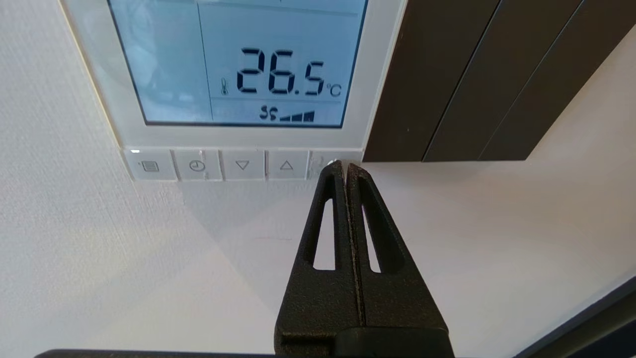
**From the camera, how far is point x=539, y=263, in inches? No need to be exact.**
Around 10 in.

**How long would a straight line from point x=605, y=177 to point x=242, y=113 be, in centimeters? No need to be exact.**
Estimated: 21 cm.

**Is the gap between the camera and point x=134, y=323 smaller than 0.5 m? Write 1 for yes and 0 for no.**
1

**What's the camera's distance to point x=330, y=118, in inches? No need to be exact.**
4 in or so.

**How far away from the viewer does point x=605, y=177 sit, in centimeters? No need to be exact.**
It's 19 cm away.

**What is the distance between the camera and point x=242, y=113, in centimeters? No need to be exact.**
Estimated at 10 cm.

